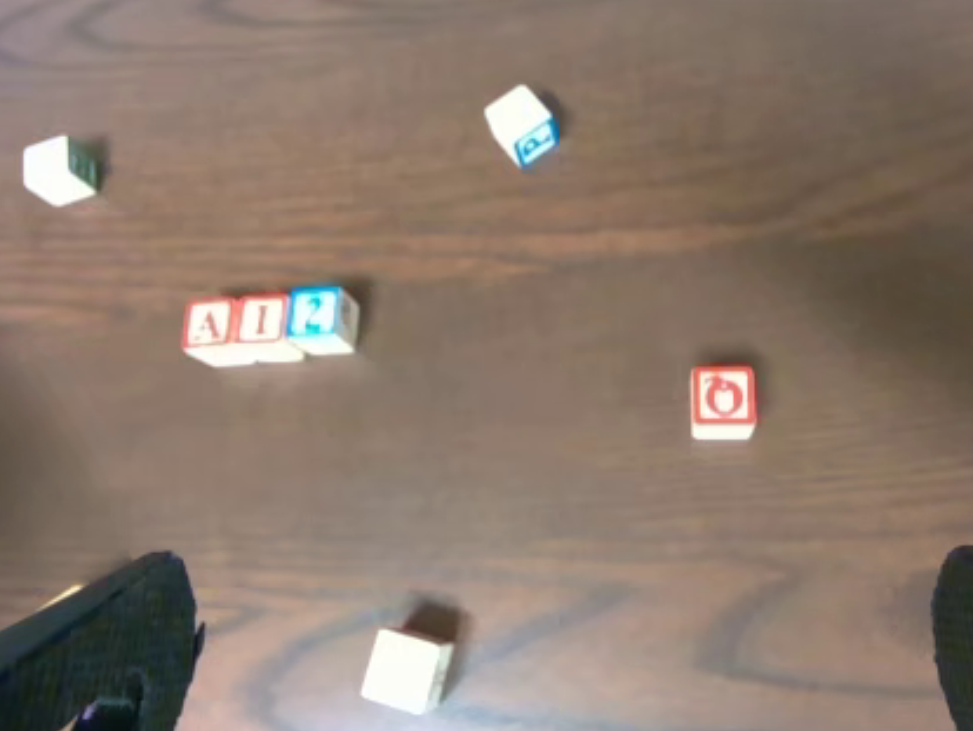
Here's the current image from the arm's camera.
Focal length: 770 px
[request] Compute the depth of the block at (520,121) in camera coordinates. In inches, please. Roughly is fine. Leave out the unit.
[reply] 18
[request] Relative to my gripper, is the block at (520,121) on the left or the right?
[reply] left
